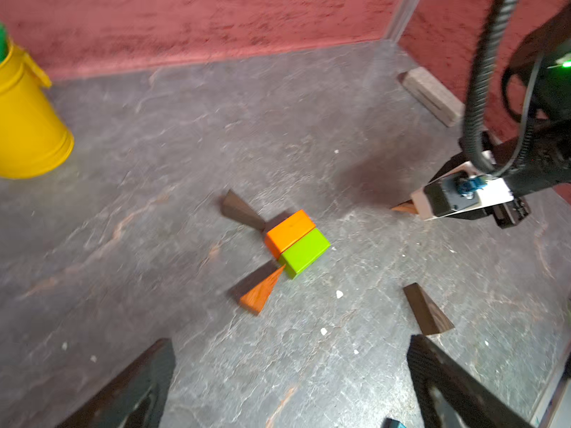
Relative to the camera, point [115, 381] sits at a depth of 73 millimetres.
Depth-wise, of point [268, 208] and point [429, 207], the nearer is point [429, 207].
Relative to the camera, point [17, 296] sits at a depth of 243 millimetres.
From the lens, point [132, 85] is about 406 millimetres away.
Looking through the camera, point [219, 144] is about 388 millimetres away.
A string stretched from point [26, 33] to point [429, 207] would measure 568 millimetres.
